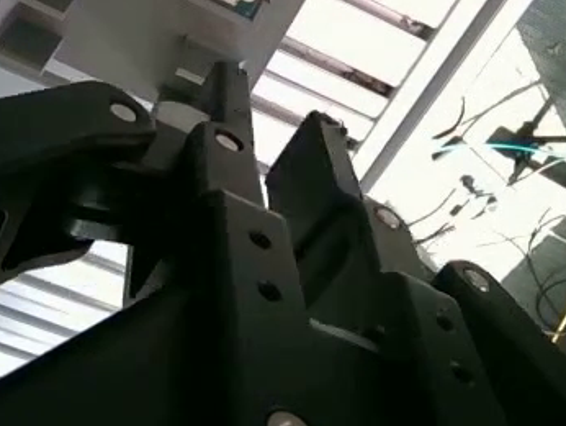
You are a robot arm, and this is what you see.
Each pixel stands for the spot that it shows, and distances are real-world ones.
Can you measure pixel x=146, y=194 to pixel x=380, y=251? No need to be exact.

42 mm.

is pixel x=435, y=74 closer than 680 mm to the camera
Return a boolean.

True

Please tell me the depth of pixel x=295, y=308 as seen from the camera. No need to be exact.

86 mm.

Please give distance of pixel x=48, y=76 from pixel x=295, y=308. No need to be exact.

322 mm.

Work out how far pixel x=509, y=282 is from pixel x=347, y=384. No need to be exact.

1631 mm.

